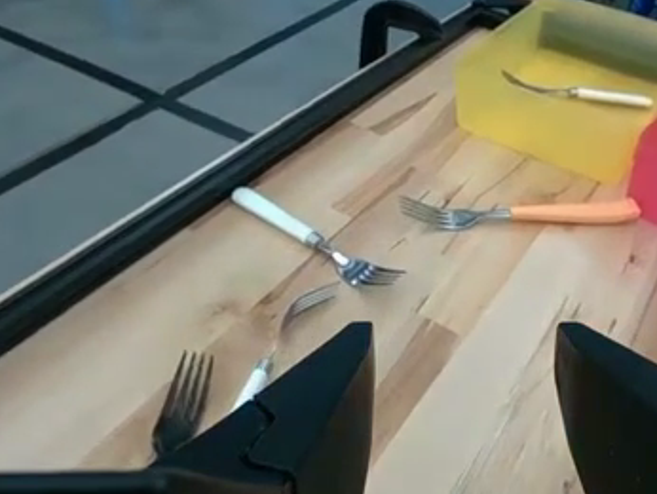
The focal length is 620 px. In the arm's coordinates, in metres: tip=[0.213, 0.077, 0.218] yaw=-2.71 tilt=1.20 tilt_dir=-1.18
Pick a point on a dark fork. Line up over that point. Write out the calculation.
Dark fork: at (177, 426)
Where the gripper would land: below the picture
Error right in the picture ≈ -0.119 m
Error up in the picture ≈ 0.121 m
Picture right, in the arm's axes = (cos(yaw), sin(yaw)) = (cos(-2.71), sin(-2.71)) = (-0.908, -0.418)
Picture up, in the arm's axes = (-sin(yaw), cos(yaw)) = (0.418, -0.908)
Move = error right × picture right + error up × picture up = -0.119 × (-0.908, -0.418) + 0.121 × (0.418, -0.908) = (0.159, -0.060) m
New position = tip + move = (0.213, 0.077) + (0.159, -0.060) = (0.372, 0.017) m
Length of the move = √(0.159² + (-0.060)²) = 0.170 m
Lined up already (within 0.02 m)? 0.170 ≥ 0.02, so no
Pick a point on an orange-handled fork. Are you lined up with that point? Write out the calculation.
Orange-handled fork: at (602, 211)
Where the gripper would land: below the picture
Error right in the picture ≈ 0.171 m
Error up in the picture ≈ 0.325 m
Picture right, in the arm's axes = (cos(yaw), sin(yaw)) = (cos(-2.71), sin(-2.71)) = (-0.908, -0.418)
Picture up, in the arm's axes = (-sin(yaw), cos(yaw)) = (0.418, -0.908)
Move = error right × picture right + error up × picture up = 0.171 × (-0.908, -0.418) + 0.325 × (0.418, -0.908) = (-0.019, -0.367) m
New position = tip + move = (0.213, 0.077) + (-0.019, -0.367) = (0.194, -0.290) m
Length of the move = √((-0.019)² + (-0.367)²) = 0.367 m
Lined up (within 0.02 m)? 0.367 ≥ 0.02, so no
